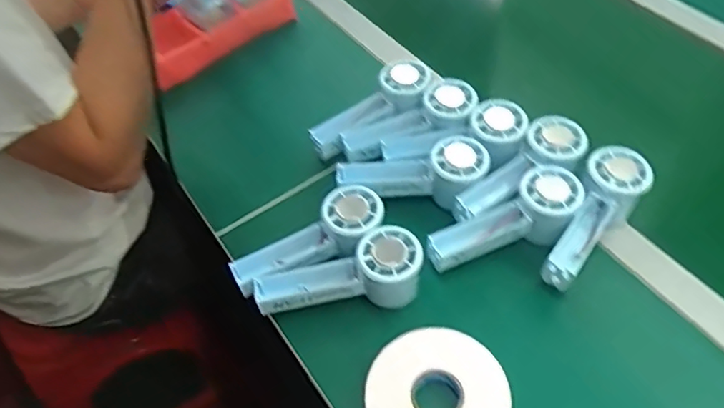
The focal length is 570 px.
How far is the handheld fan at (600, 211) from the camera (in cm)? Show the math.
Edges: (642, 155), (542, 279)
Physical size ≈ 14.9 cm
Size in the image = sqrt((642 - 542)^2 + (279 - 155)^2) = 159 px
Distance from the camera = focal length * physical size / size in the image = 570 * 14.9 / 159 = 53.4 cm
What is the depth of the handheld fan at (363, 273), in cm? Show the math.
Edges: (254, 281), (420, 272)
Physical size ≈ 15.0 cm
Size in the image = sqrt((420 - 254)^2 + (281 - 272)^2) = 166 px
Distance from the camera = focal length * physical size / size in the image = 570 * 15.0 / 166 = 51.5 cm
